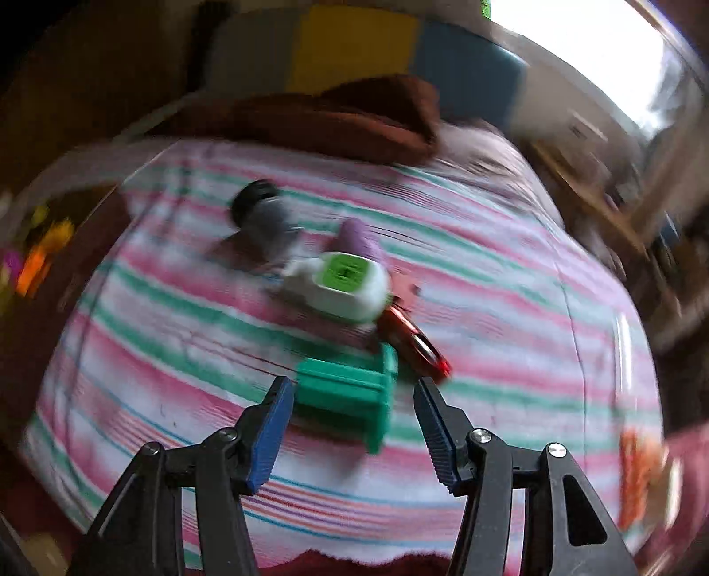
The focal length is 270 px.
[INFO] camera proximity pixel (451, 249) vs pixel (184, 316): Pixel (184, 316).
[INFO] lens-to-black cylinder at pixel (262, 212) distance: 216 mm.
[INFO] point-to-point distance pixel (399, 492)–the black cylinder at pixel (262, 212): 243 mm.
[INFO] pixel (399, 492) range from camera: 152 mm.
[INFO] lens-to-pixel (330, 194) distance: 310 mm.
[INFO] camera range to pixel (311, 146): 357 mm.
